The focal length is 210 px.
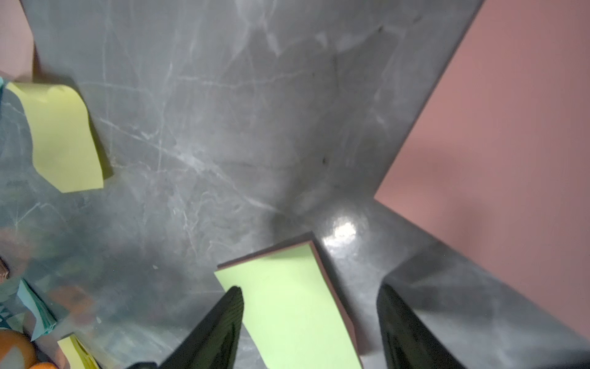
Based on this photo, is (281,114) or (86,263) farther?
(86,263)

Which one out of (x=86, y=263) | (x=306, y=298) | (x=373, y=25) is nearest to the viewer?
(x=373, y=25)

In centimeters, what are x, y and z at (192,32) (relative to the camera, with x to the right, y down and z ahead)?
(-4.7, -5.9, 8.8)

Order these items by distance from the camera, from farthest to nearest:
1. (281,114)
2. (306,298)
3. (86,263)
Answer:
1. (86,263)
2. (306,298)
3. (281,114)

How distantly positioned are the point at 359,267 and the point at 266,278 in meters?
0.05

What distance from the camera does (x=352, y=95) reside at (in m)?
0.07

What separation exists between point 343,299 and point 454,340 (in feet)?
0.16

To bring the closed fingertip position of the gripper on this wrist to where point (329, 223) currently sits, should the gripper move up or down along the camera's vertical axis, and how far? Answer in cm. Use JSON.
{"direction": "up", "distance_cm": 3.2}

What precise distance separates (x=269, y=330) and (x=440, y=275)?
0.10 metres

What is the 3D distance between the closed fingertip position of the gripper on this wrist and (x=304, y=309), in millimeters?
21

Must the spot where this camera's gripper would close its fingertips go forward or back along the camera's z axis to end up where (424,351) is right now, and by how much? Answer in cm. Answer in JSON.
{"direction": "back", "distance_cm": 3.4}

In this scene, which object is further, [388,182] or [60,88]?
[60,88]

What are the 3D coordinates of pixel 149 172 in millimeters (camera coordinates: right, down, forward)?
(-95, -4, 128)

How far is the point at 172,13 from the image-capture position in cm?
8.9

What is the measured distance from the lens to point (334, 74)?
0.07 meters

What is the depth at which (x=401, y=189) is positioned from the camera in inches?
3.06

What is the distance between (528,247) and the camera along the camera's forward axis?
0.221ft

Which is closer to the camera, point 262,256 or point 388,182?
point 388,182

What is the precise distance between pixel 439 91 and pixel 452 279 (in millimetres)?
68

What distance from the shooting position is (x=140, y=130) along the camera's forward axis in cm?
11.9

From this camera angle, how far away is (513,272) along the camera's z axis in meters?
0.07

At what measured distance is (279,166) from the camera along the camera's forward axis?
0.308 ft

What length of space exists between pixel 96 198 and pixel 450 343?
0.796 feet

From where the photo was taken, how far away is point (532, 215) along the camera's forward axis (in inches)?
2.54

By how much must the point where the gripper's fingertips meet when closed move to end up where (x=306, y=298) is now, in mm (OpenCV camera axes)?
(1, 7, 13)

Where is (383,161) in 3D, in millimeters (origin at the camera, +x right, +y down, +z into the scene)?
(30, -6, 78)

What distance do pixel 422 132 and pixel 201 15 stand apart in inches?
3.81
